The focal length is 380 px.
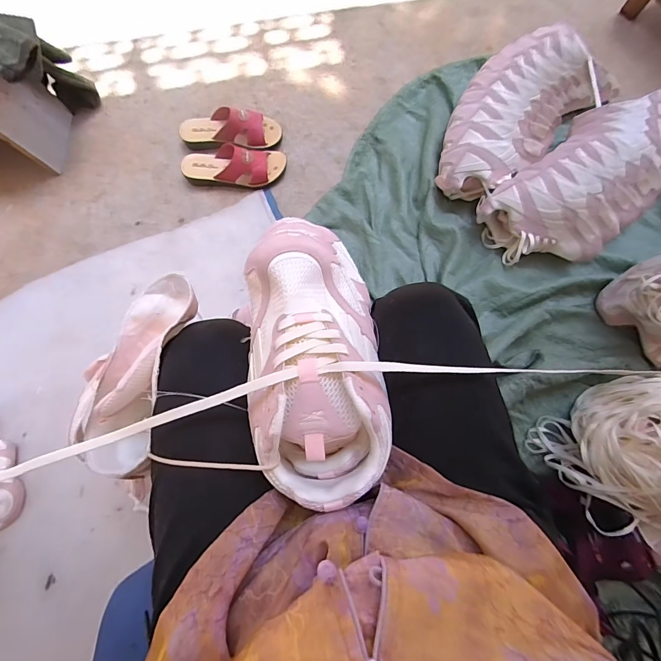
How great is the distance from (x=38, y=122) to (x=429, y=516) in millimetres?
1082

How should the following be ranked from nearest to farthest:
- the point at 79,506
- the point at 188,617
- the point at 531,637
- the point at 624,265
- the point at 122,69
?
the point at 531,637, the point at 188,617, the point at 79,506, the point at 624,265, the point at 122,69

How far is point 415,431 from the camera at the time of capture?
347mm

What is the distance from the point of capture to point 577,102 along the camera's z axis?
2.971 feet

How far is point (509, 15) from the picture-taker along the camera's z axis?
1084 mm

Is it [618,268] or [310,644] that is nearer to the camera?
[310,644]

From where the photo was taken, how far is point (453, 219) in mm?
825

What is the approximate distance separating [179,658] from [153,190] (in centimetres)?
88.2

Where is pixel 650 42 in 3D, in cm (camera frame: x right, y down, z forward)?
(87.1, -78.3, 102.5)

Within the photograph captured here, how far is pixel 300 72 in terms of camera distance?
3.179ft

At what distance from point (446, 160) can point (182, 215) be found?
600 mm

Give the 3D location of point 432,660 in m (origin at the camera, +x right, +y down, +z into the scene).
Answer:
(0.048, 0.153, 0.175)

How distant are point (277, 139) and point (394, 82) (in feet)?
1.15

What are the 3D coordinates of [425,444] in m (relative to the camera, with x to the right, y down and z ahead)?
(0.086, 0.103, 0.342)

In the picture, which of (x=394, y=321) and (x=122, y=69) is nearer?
(x=394, y=321)

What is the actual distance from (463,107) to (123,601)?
3.425 ft

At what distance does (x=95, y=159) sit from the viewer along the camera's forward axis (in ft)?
2.93

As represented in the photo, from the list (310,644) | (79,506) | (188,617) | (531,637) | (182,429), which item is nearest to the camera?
(310,644)

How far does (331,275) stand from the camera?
14.32 inches

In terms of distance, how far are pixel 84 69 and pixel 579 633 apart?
1372 millimetres

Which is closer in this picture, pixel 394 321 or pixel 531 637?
pixel 531 637

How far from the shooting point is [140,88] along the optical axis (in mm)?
949

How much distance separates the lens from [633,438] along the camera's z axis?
2.019ft
